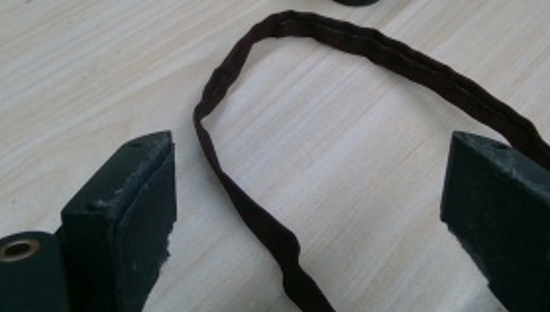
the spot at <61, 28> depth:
193 mm
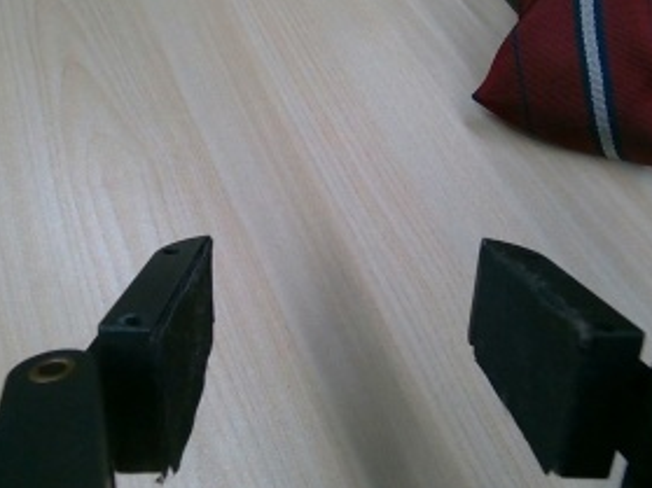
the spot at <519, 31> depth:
159 mm
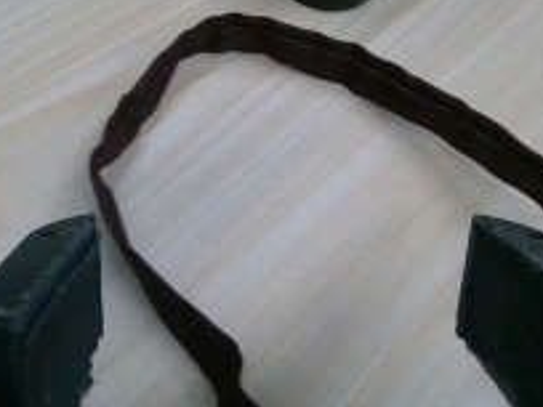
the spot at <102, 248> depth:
146 mm
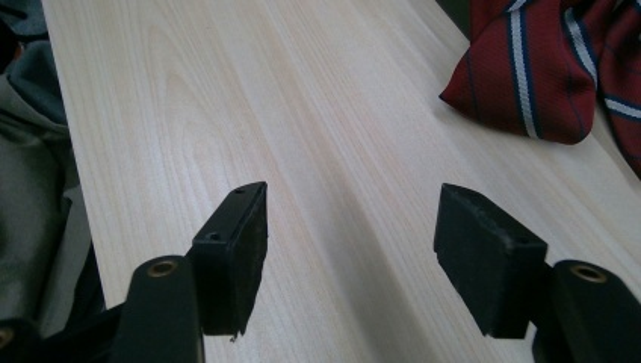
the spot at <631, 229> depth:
144 mm
